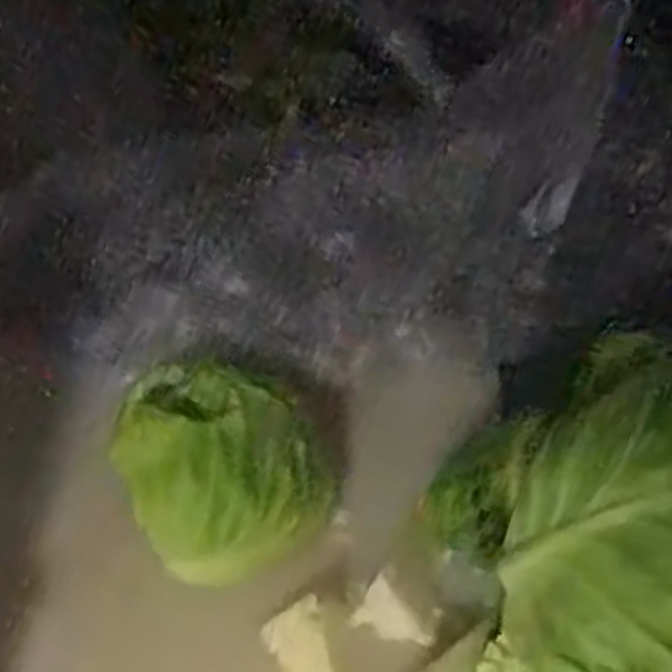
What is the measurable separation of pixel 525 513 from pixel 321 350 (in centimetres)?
17.3

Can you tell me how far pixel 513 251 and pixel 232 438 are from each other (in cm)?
17.5

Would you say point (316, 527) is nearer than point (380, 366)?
Yes

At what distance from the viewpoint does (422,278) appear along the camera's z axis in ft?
1.907

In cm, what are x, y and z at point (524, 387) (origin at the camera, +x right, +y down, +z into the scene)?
(10.7, 3.2, 62.0)

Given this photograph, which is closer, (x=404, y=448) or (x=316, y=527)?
(x=316, y=527)

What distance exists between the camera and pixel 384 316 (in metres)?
0.600

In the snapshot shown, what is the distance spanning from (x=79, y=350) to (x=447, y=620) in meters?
0.271

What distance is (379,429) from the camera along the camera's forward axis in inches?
25.65

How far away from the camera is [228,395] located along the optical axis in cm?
55.2

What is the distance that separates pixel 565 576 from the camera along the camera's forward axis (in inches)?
17.13

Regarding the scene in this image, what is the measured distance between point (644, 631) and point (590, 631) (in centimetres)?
2.2

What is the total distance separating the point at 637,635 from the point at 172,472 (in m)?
0.247

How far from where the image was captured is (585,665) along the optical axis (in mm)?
420

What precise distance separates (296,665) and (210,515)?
3.54 inches

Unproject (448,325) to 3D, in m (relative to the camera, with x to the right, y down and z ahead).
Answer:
(0.062, -0.004, 0.600)

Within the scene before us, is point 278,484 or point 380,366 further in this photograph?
point 380,366

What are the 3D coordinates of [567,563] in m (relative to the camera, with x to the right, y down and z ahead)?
(0.095, 0.095, 0.436)

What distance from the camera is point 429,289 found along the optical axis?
58.6 centimetres

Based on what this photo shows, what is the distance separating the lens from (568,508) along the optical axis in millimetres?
449

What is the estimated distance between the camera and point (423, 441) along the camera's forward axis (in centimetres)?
65.4
